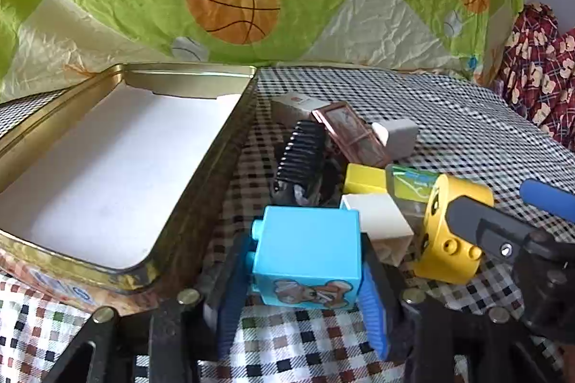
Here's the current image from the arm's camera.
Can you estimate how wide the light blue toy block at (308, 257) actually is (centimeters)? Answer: 3.8 cm
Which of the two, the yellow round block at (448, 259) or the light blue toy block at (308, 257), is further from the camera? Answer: the yellow round block
